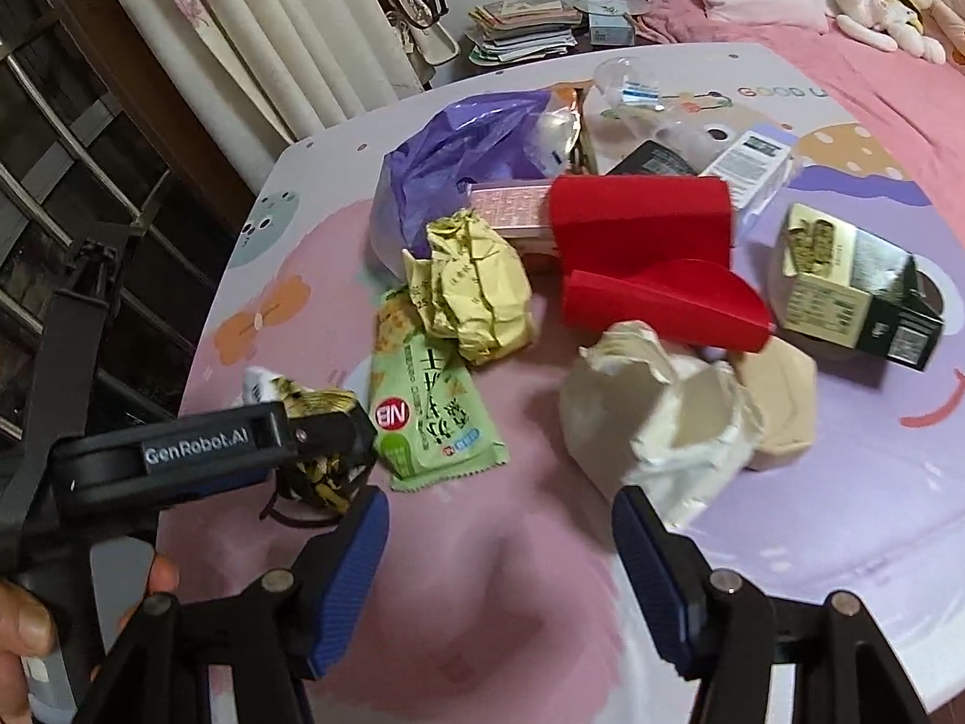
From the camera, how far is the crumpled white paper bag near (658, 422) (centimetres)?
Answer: 13.4 centimetres from the camera.
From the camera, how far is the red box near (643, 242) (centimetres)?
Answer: 19.3 centimetres from the camera.
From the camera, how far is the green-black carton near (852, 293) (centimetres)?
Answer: 15.1 centimetres from the camera.
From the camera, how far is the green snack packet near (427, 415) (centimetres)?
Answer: 21.6 centimetres from the camera.
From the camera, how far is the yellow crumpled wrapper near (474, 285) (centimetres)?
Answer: 20.3 centimetres from the camera.
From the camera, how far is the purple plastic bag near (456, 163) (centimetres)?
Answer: 24.6 centimetres from the camera.
